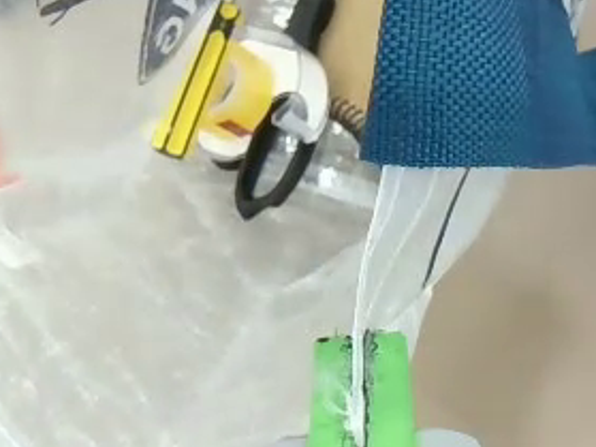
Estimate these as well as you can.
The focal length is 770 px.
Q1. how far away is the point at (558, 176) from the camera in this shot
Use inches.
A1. 15.1in.

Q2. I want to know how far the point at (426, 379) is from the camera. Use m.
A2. 0.394m.

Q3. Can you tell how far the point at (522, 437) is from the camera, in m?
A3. 0.385m.

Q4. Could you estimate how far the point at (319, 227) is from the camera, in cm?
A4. 37.2cm.

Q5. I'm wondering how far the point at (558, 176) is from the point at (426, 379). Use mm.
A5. 126mm.

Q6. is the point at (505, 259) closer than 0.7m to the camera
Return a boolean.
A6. True

